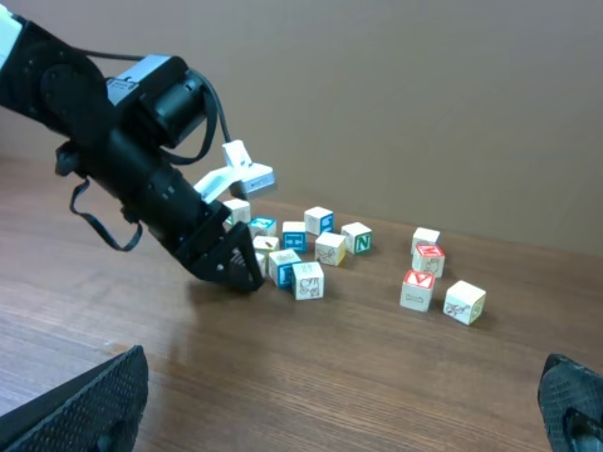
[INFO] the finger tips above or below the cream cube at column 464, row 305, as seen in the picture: below
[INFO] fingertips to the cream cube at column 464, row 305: 14 inches
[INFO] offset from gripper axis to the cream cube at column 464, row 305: right 5 inches and down 7 inches
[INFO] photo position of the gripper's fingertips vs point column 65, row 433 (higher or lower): higher
